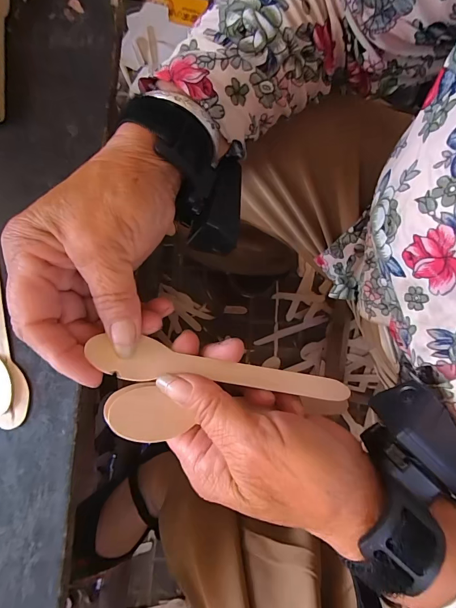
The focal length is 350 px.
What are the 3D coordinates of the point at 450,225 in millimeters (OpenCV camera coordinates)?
(116, -42, 180)

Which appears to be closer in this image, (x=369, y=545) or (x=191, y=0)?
(x=369, y=545)

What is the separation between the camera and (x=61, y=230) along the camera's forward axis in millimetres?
166

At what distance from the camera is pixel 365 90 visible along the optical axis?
0.912 ft

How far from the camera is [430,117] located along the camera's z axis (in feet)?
0.645

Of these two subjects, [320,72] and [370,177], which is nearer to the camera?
[320,72]

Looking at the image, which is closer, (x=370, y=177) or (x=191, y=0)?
(x=370, y=177)

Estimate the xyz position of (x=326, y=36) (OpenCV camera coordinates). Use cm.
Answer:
(6.6, -18.1, 22.6)

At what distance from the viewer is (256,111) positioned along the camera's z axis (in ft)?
0.739

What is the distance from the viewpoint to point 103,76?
12.13 inches

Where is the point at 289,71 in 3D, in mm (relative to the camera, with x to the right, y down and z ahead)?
(41, -157, 227)

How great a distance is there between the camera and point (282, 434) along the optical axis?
166mm

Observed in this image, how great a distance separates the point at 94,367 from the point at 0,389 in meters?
0.121

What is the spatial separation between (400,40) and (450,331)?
194 mm

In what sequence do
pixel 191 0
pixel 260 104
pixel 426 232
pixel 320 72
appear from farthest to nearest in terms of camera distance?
pixel 191 0 → pixel 320 72 → pixel 260 104 → pixel 426 232

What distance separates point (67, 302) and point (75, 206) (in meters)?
0.055

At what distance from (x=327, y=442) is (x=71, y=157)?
29.1 cm

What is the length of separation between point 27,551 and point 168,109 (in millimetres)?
291

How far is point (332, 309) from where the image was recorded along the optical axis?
27.31 inches

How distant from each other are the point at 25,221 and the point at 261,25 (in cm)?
18.3

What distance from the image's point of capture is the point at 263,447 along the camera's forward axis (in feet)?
0.529

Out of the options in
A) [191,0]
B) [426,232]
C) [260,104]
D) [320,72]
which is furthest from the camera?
[191,0]

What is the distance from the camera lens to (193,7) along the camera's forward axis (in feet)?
2.774
